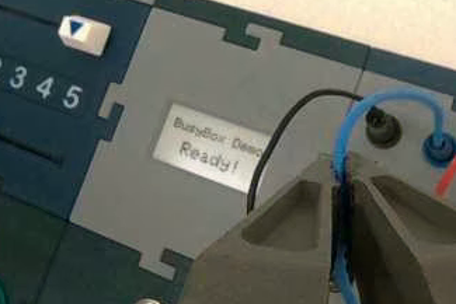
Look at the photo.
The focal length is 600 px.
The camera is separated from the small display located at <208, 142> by 24.8 centimeters.
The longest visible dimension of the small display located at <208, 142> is 4.5 centimeters.
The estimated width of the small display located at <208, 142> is 2.5 centimeters.
